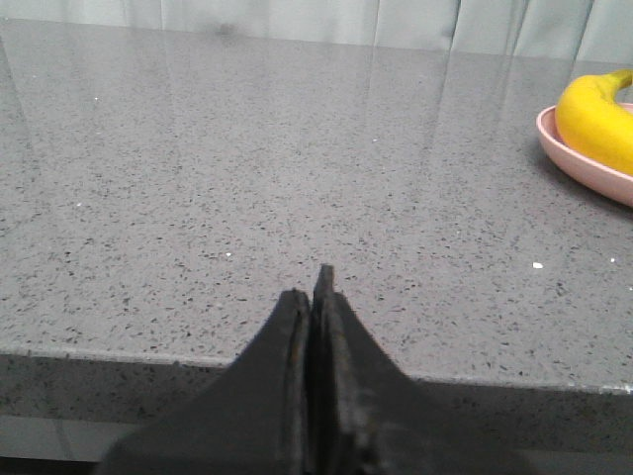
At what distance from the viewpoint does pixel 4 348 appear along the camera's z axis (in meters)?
0.18

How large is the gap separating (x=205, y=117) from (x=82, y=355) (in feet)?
0.90

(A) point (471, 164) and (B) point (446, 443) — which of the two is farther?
(A) point (471, 164)

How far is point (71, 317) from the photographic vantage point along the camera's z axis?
20.0 centimetres

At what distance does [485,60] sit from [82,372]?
2.181 feet

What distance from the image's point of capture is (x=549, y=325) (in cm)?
21.4

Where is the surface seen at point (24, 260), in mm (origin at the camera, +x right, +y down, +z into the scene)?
(-138, 21, 230)

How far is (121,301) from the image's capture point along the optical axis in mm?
209

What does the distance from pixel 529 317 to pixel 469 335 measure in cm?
3.4

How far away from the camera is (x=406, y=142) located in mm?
395

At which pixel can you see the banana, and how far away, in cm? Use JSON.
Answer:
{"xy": [595, 119], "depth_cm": 34.1}

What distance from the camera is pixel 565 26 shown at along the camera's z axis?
72.1 centimetres

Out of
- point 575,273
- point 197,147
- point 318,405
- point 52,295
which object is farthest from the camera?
point 197,147

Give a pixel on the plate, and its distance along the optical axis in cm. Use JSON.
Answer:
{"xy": [584, 163], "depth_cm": 32.0}

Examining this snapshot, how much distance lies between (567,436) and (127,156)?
0.982ft

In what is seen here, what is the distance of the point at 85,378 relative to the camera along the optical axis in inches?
7.25

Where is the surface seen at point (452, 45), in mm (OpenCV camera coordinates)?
(202, -255, 730)

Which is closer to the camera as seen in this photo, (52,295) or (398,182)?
(52,295)

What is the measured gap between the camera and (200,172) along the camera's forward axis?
0.32 metres
